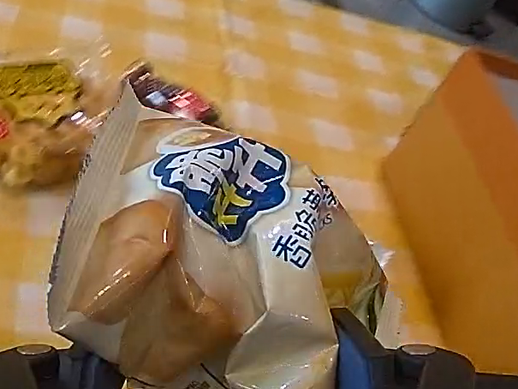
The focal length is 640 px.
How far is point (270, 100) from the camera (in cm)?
45.8
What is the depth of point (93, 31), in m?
0.440
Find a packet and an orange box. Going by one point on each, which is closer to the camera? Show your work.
Packet: pixel (203, 258), depth ≈ 12.2 cm
Orange box: pixel (512, 146), depth ≈ 32.9 cm
Comparison: 12.2 < 32.9
Answer: packet
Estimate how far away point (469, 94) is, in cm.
36.7
